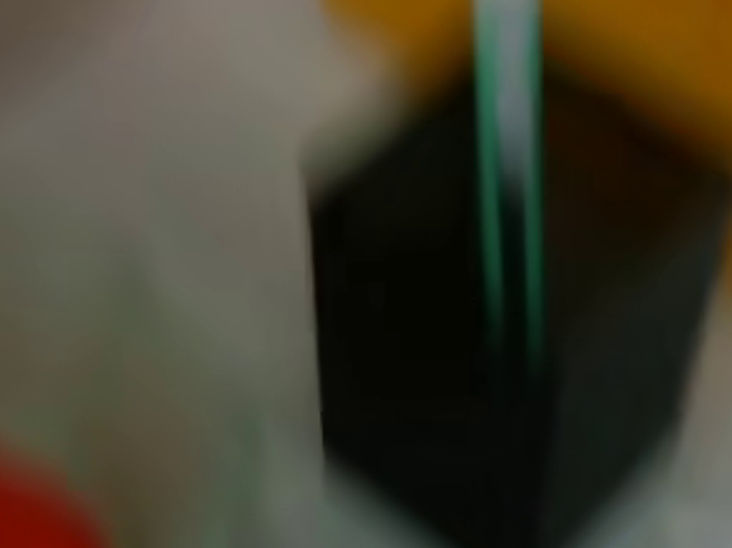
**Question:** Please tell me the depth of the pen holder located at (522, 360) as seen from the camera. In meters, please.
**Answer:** roughly 0.310m

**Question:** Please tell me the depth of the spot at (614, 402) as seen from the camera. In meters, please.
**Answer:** roughly 0.336m

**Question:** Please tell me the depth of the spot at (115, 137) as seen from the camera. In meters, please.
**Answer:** roughly 0.452m

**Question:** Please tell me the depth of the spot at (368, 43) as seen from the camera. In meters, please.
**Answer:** roughly 0.472m

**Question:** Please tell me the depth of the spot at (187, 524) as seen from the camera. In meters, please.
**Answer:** roughly 0.374m

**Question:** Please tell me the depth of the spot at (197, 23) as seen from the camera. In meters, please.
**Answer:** roughly 0.480m

